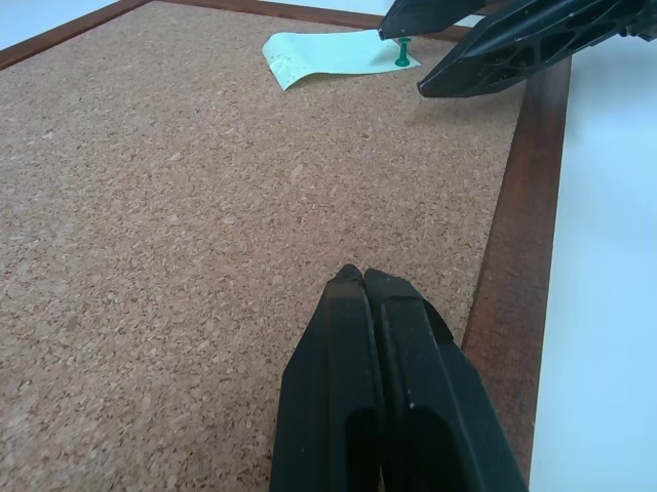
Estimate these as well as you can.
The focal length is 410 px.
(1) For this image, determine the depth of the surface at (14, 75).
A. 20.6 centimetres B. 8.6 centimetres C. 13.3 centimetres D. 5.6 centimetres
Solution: A.
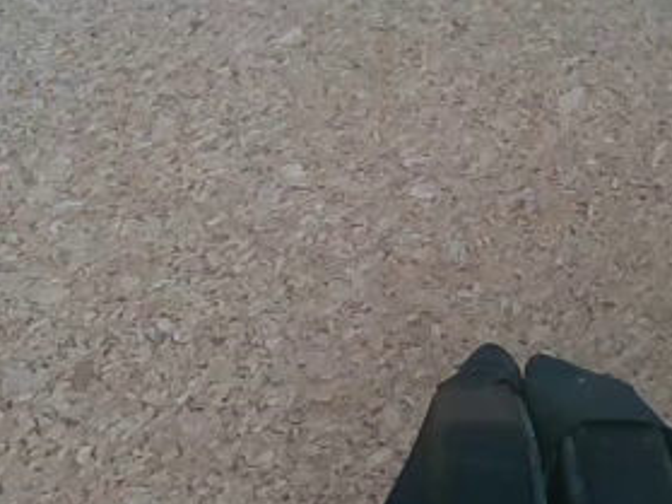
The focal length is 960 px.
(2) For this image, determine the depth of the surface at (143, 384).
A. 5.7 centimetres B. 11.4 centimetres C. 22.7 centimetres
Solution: B.
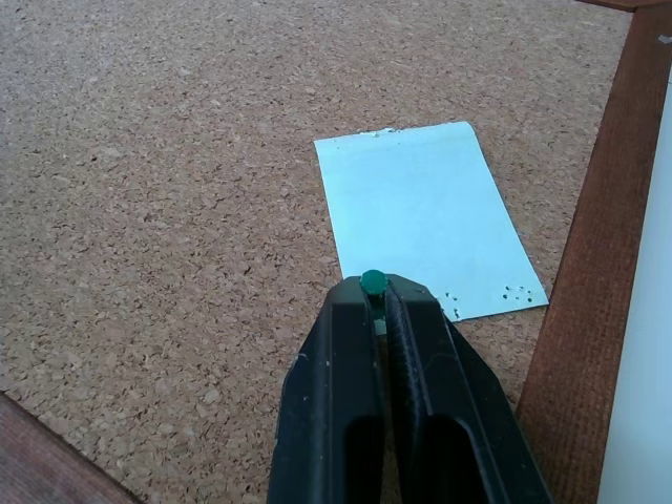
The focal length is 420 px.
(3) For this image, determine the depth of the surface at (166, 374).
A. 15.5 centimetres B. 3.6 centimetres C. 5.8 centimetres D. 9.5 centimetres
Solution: D.
